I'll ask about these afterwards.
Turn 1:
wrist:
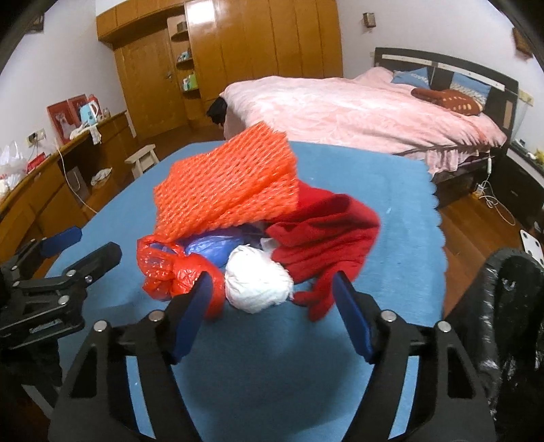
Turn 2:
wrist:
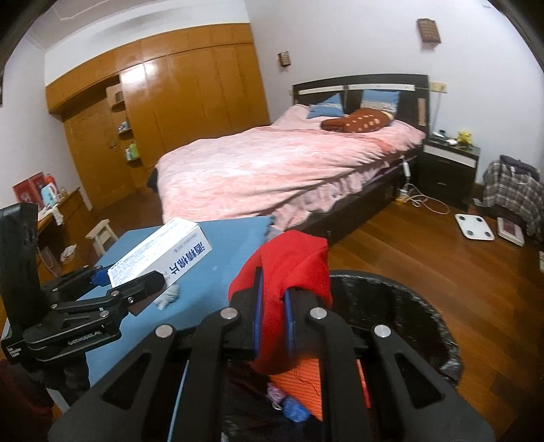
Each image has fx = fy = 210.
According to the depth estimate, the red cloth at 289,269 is 11.0 centimeters from the camera.
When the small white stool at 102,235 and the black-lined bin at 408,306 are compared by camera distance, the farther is the small white stool.
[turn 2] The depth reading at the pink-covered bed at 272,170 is 87.9 centimeters.
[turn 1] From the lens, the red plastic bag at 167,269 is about 15.0 centimeters away.
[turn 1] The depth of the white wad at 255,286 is 14.7 centimeters.
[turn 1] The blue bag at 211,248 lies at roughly 18.3 centimeters from the camera.
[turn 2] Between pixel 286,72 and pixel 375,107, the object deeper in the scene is pixel 286,72.
